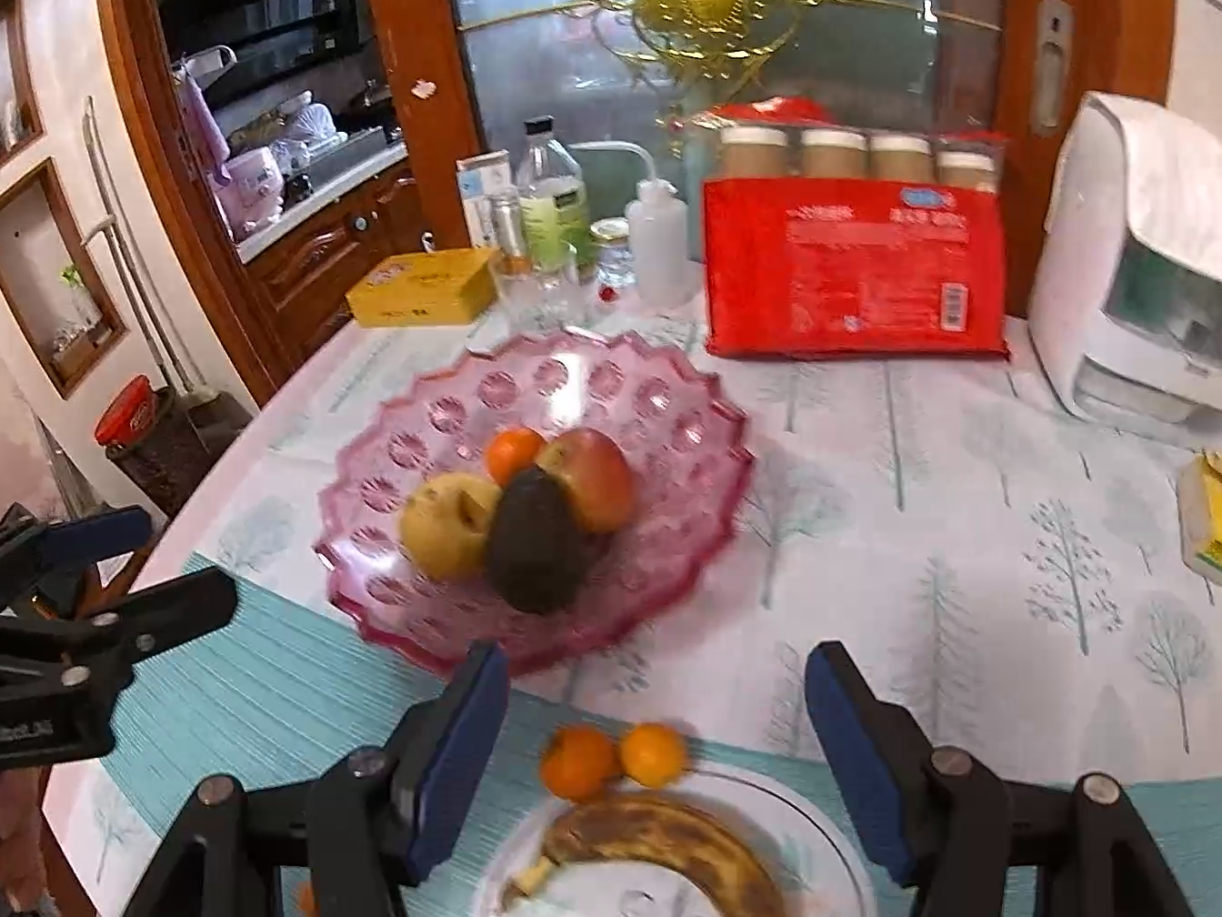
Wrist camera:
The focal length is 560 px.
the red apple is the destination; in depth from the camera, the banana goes farther
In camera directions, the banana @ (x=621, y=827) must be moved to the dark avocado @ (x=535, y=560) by 1.9in left, 4.7in up and 2.5in forward.
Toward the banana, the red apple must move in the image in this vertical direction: down.
